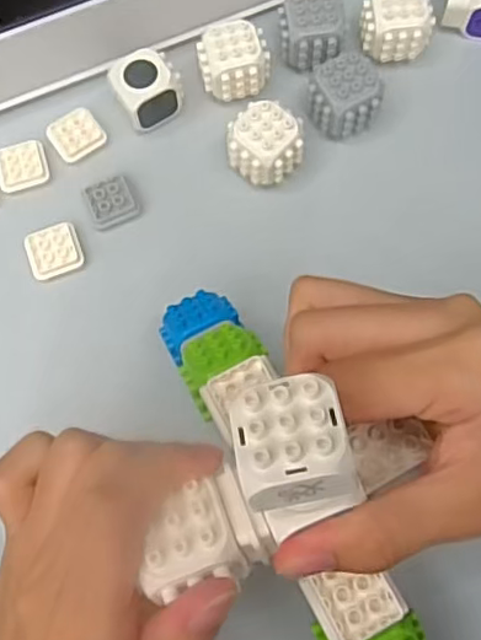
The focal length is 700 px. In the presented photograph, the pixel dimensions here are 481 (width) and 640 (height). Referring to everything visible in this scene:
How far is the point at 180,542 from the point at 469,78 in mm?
316

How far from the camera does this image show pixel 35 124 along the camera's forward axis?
39.6cm

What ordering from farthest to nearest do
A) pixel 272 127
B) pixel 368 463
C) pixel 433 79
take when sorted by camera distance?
1. pixel 433 79
2. pixel 272 127
3. pixel 368 463

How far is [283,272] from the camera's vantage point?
0.373 m

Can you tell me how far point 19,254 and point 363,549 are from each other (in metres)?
0.254

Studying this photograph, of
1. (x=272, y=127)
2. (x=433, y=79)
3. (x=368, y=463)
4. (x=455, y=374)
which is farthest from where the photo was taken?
(x=433, y=79)

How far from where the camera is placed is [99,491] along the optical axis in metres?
0.203

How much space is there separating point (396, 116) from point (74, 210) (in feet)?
0.616

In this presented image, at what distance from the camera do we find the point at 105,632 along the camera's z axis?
20.3cm

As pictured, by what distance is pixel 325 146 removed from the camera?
38.8cm

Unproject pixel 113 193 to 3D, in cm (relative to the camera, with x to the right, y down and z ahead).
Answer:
(-6.9, -6.9, 37.8)

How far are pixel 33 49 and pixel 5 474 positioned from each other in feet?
0.885

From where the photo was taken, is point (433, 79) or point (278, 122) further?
point (433, 79)

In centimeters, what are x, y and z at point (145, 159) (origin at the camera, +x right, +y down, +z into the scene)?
(-5.3, -9.1, 38.8)

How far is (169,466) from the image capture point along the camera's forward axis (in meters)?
0.212

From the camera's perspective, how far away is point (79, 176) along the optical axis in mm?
388

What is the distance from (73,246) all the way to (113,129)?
0.075 metres

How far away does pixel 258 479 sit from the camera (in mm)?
180

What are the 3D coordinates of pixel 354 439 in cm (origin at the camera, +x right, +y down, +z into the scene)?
(4.2, 4.4, 26.4)

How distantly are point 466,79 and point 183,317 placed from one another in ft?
0.715

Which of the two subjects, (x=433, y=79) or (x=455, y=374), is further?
(x=433, y=79)

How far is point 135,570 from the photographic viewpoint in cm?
20.6
